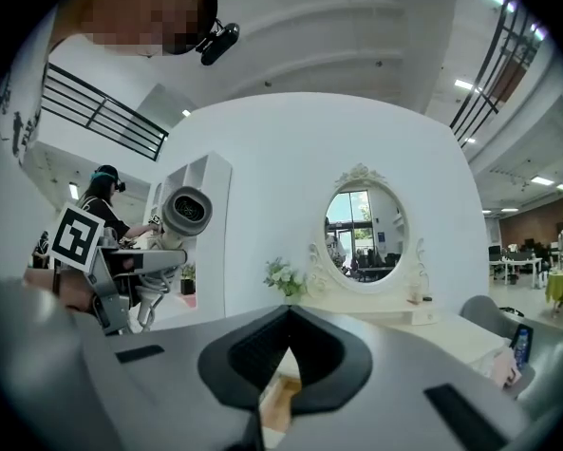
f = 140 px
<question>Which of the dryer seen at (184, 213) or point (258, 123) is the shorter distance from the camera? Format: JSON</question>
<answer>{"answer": "dryer seen at (184, 213)"}</answer>
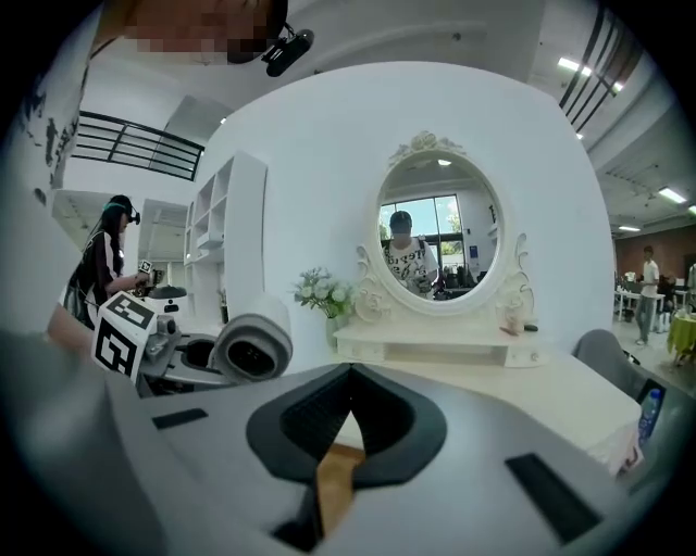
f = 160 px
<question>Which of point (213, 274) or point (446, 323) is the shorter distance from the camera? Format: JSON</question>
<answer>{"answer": "point (446, 323)"}</answer>
